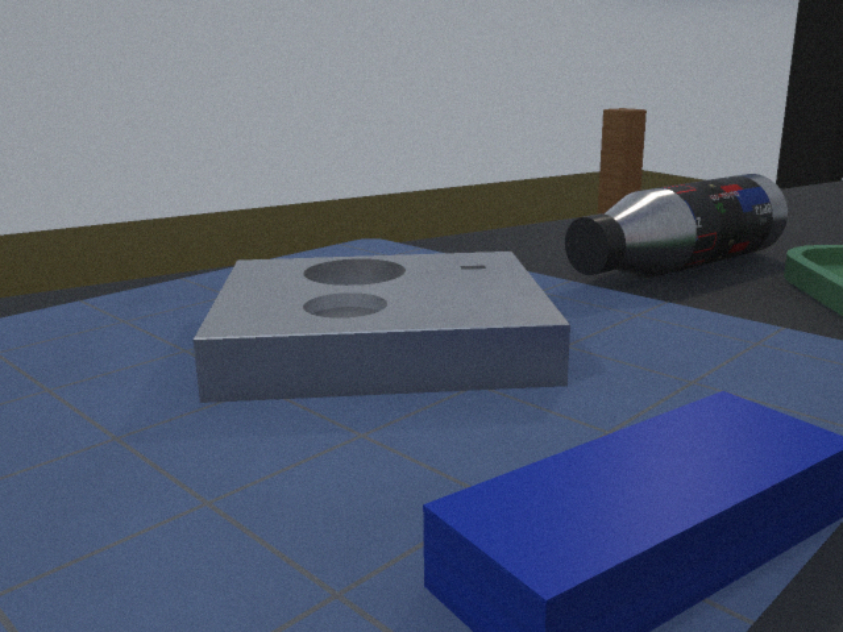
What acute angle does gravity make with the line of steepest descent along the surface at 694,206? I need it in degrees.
43
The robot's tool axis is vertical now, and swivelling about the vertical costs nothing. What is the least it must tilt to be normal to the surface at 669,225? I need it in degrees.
67
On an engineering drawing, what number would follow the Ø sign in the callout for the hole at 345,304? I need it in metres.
0.033
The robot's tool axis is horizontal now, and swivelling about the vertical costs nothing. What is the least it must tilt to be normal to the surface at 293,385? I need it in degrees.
0
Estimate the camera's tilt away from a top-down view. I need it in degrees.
72
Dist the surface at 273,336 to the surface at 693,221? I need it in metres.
0.244
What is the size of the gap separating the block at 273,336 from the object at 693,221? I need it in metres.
0.039
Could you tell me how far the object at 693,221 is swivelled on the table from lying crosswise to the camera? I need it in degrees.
35
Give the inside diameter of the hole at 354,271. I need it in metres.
0.046
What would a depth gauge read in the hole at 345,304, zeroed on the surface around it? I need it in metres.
0.006
